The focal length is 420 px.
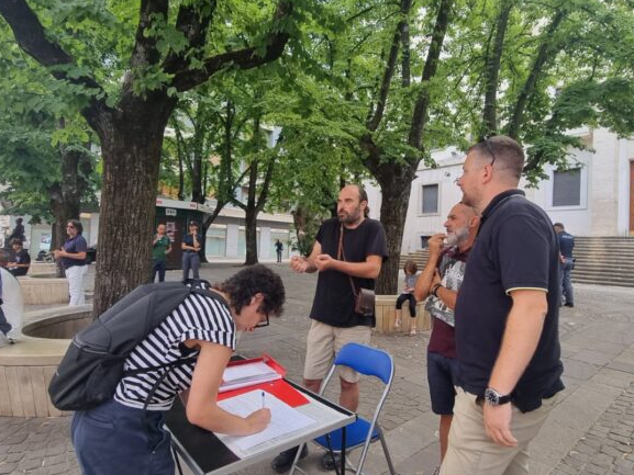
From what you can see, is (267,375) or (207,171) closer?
(267,375)

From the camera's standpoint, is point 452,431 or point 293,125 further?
point 293,125

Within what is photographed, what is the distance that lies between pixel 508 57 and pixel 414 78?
240cm

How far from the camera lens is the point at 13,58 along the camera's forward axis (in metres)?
4.95

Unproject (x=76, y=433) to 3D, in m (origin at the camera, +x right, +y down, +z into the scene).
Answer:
(-0.92, 0.76, 1.69)

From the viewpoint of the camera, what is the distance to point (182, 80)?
172 inches

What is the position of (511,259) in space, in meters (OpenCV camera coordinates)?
(0.74, 0.08, 1.57)

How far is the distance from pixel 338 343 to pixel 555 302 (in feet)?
5.83

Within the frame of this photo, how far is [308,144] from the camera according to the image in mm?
9443

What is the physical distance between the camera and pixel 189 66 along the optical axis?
4237 mm

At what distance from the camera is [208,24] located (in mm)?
4706

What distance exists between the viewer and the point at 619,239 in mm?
20024

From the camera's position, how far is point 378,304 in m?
7.24

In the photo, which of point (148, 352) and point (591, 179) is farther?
point (591, 179)

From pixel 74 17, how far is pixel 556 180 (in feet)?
82.6

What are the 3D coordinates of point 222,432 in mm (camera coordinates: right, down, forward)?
(-378, 790, 1734)

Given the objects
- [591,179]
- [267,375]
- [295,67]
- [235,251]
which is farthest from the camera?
[235,251]

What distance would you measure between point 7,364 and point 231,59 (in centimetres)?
354

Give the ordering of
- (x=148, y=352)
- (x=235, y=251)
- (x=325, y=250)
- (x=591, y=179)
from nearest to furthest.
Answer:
1. (x=148, y=352)
2. (x=325, y=250)
3. (x=591, y=179)
4. (x=235, y=251)

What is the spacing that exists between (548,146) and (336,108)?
5.13m

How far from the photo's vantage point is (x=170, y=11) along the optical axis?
17.6 ft

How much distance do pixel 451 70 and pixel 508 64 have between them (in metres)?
1.63

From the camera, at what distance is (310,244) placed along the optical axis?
69.0 feet
